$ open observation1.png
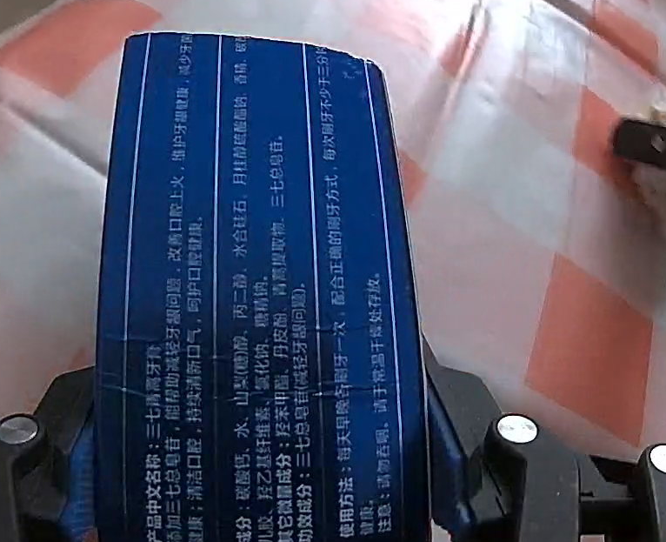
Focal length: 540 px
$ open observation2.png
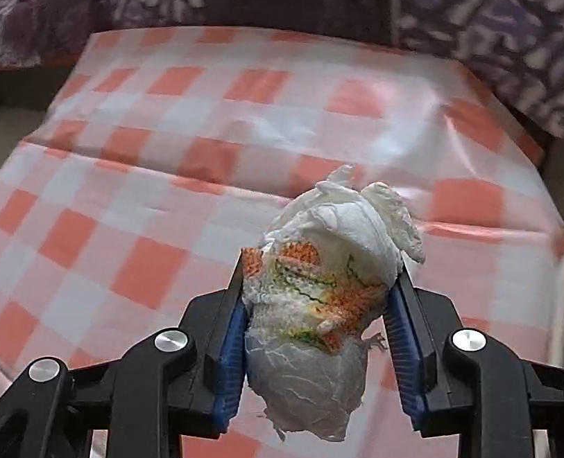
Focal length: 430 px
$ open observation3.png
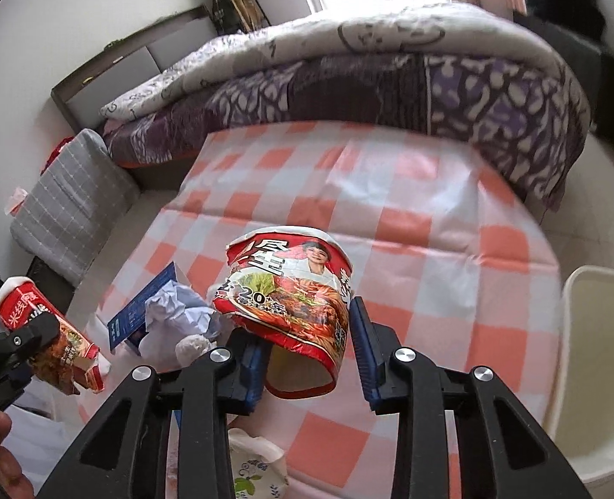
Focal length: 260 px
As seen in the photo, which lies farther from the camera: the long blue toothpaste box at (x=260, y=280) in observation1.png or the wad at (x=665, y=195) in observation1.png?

wad

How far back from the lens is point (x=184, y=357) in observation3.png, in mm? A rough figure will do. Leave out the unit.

205

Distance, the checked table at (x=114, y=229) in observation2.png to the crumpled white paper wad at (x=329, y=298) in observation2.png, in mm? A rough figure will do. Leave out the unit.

326

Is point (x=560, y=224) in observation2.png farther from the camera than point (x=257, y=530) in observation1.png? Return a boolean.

True

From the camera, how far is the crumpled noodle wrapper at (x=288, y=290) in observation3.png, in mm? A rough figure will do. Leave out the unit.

94

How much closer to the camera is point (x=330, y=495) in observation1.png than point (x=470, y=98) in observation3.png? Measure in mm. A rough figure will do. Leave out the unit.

225

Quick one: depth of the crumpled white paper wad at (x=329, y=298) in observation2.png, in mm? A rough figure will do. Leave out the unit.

97

